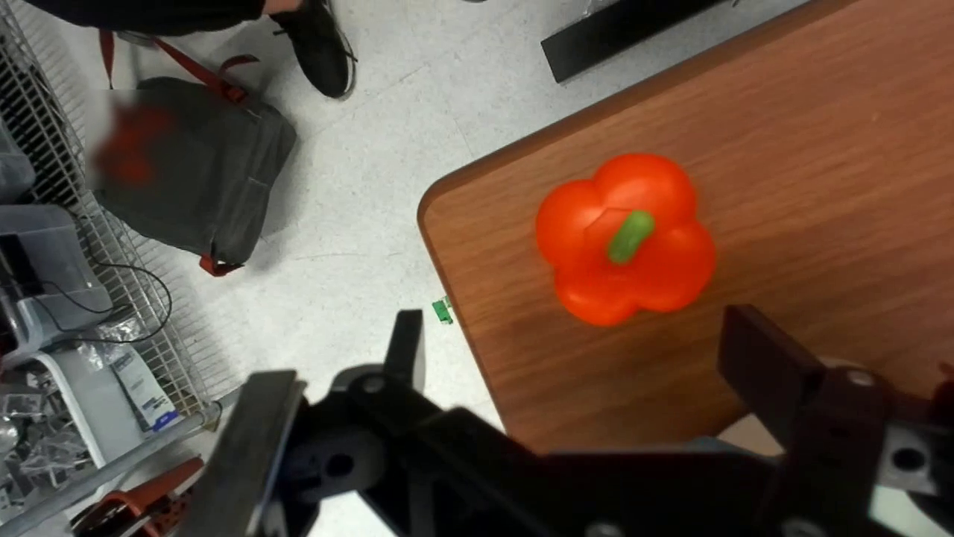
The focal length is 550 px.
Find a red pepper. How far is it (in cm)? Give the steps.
Pixel: (624, 241)
Opposite edges: (553, 267), (695, 216)
Size in the image = √((695 − 553)² + (267 − 216)²) = 151 px
Physical size ≈ 4.0 cm
Depth = focal length × physical size ÷ size in the image = 550 × 4.0 ÷ 151 = 14.6 cm
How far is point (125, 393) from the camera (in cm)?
111.9
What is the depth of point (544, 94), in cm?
92.8
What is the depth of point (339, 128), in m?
1.034
